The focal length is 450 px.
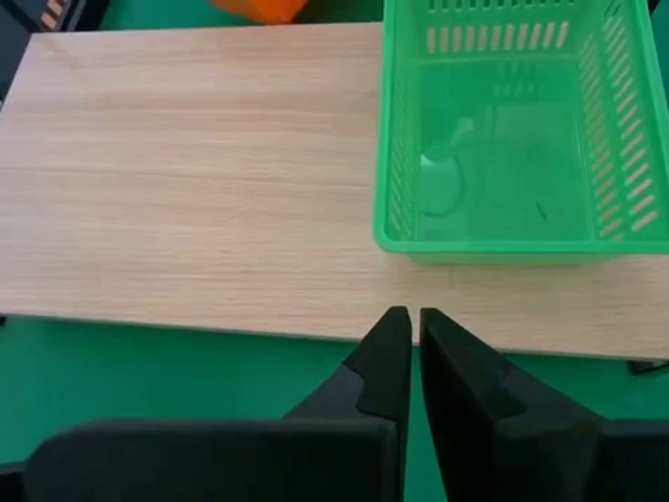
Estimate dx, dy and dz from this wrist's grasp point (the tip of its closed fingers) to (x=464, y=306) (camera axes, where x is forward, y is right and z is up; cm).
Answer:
(10.3, 4.3, -0.6)

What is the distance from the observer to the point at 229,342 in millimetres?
276

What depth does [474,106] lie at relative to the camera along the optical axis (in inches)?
9.76

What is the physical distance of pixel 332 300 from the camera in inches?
8.84

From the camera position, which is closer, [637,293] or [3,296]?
[637,293]

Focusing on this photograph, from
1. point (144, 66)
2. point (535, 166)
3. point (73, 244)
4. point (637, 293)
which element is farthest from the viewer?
point (144, 66)

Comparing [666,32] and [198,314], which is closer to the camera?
[198,314]

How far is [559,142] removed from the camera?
230mm

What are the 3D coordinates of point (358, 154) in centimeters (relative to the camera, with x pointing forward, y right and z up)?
(25.3, 1.4, 5.4)

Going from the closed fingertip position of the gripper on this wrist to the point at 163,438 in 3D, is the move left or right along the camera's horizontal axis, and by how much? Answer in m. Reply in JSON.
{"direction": "left", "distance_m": 0.033}

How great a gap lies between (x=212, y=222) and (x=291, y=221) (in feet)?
0.147

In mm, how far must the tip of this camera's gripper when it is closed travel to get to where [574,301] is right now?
133

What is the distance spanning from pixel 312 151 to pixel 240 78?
0.075 metres

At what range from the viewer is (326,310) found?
22.3cm

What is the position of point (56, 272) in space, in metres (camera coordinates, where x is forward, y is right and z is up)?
(0.262, -0.153, -0.012)

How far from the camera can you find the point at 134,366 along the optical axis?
283mm

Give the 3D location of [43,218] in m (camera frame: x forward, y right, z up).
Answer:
(0.277, -0.169, 0.019)

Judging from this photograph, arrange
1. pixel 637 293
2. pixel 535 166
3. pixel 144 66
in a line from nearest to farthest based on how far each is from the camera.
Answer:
pixel 637 293, pixel 535 166, pixel 144 66

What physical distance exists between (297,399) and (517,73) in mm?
223

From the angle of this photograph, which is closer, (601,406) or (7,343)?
(601,406)

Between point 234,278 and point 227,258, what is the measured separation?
12mm

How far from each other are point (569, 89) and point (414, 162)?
3.83 inches

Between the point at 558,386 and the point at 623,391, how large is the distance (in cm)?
3.3

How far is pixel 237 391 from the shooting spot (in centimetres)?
26.3

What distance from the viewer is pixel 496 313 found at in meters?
0.207

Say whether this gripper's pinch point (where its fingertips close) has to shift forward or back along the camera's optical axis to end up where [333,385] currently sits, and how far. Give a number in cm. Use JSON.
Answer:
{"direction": "back", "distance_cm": 4.0}

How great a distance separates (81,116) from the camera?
0.302 metres
